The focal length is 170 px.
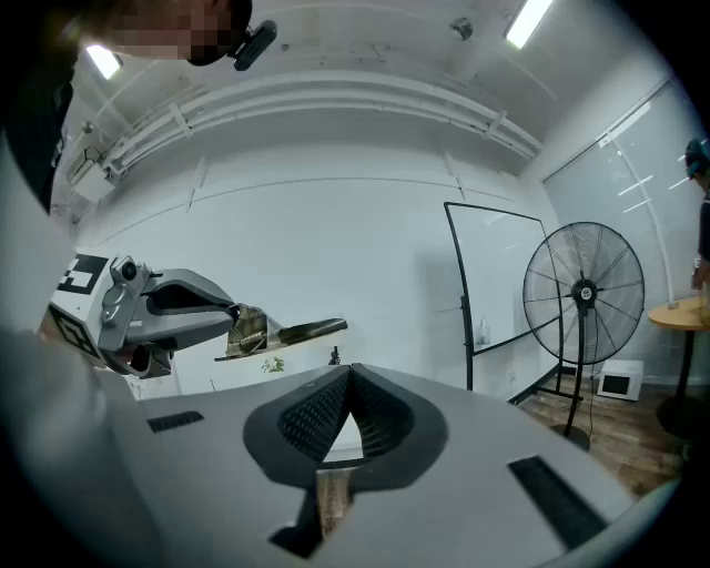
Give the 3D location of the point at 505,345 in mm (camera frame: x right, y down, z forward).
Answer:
(1299, 562, 1099)

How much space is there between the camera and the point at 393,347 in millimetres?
1018

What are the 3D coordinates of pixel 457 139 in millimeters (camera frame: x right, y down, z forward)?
(1362, -1864, 1608)

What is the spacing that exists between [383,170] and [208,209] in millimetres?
1535

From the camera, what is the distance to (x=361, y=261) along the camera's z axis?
3.636 feet

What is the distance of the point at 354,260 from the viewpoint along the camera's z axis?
110.5 cm

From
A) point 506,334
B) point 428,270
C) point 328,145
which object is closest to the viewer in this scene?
point 506,334

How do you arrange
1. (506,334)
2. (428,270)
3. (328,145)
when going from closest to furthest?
(506,334) < (428,270) < (328,145)

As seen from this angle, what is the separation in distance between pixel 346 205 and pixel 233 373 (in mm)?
1393

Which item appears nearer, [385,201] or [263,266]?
[263,266]

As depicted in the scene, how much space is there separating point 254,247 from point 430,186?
1.53 m

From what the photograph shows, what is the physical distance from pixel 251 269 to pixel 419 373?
1.33 metres

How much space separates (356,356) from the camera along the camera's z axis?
984 millimetres

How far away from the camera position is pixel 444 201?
1303 millimetres

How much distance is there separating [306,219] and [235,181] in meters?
0.80

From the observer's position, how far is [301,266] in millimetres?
1060

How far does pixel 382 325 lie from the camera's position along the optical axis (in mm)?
1038

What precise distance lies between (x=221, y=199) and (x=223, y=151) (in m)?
0.73

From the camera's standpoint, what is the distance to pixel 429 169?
139.3 centimetres

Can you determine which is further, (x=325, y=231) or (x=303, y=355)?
(x=325, y=231)

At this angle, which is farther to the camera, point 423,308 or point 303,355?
point 423,308

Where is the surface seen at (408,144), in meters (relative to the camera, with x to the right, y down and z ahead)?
(0.578, -1.441, 1.449)

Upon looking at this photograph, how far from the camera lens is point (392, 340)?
3.369 ft
